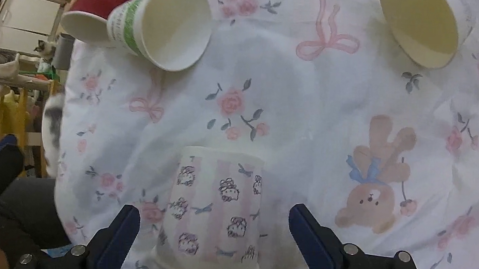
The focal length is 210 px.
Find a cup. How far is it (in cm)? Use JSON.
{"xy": [214, 216], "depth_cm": 12.0}
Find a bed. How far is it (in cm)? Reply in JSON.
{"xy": [290, 114], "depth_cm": 13.6}
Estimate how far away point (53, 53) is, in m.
1.330
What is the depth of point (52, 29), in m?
1.538
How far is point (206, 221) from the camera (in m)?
0.119
